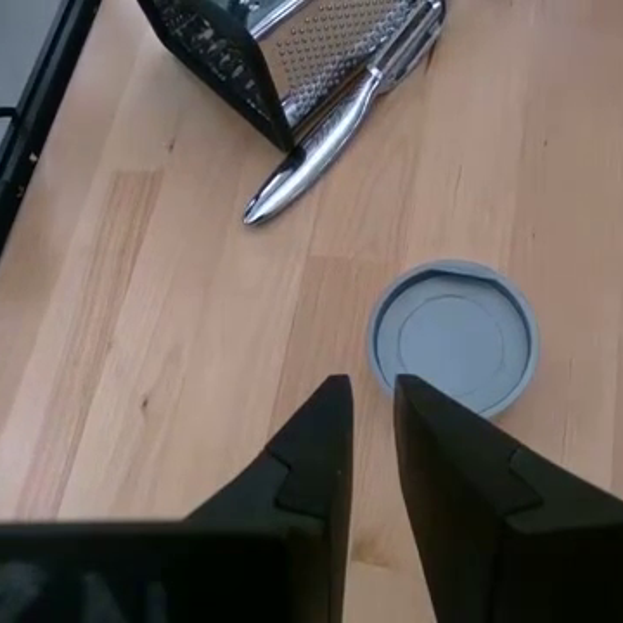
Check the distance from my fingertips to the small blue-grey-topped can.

That's about 4.8 in.

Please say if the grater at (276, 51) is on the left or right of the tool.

Hmm, left.

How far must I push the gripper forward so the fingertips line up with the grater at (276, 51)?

About 7.0 in.

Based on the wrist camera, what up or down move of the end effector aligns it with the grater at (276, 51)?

Jog 3.0 in up.

